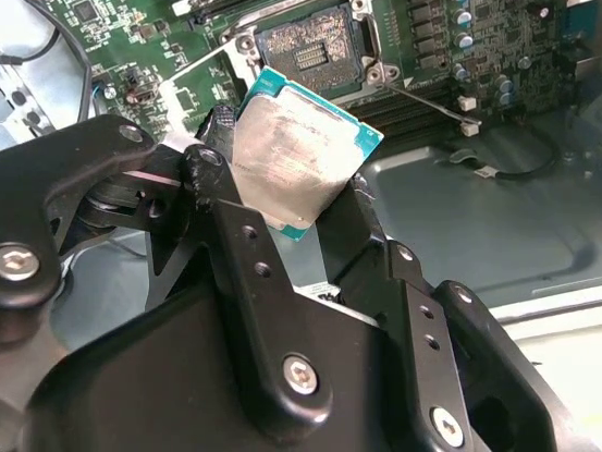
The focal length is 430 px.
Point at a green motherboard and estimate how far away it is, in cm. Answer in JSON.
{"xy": [465, 22], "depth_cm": 25.9}
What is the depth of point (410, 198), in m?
0.284
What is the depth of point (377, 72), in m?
0.273
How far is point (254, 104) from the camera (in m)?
0.131
